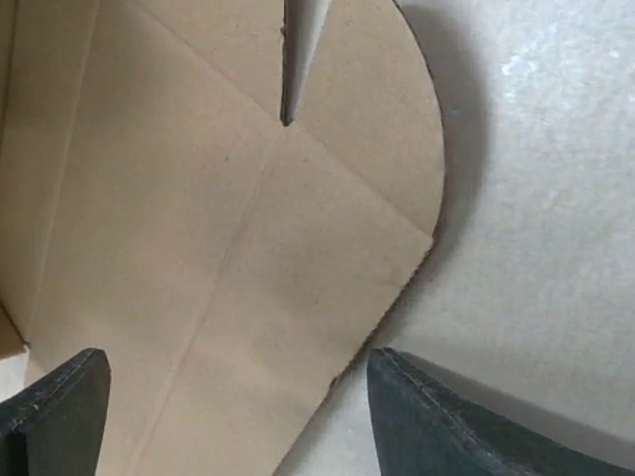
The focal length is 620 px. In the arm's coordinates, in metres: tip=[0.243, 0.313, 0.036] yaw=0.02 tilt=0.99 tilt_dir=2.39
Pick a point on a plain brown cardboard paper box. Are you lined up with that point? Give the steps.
Plain brown cardboard paper box: pixel (16, 103)
Where the gripper would land if lowered straight down: (309, 336)
Offset right in the picture ≈ -0.152 m
Offset up in the picture ≈ 0.063 m
Picture right, in the arm's axes = (cos(yaw), sin(yaw)) = (cos(0.02), sin(0.02)) = (1.000, 0.020)
Picture up, in the arm's axes = (-sin(yaw), cos(yaw)) = (-0.020, 1.000)
Move = offset right × picture right + offset up × picture up = -0.152 × (1.000, 0.020) + 0.063 × (-0.020, 1.000) = (-0.153, 0.060) m
Target = tip + move = (0.243, 0.313) + (-0.153, 0.060) = (0.090, 0.373) m
Length of the move = √((-0.153)² + 0.060²) = 0.164 m
Lined up (within 0.02 m)? 0.164 ≥ 0.02, so no
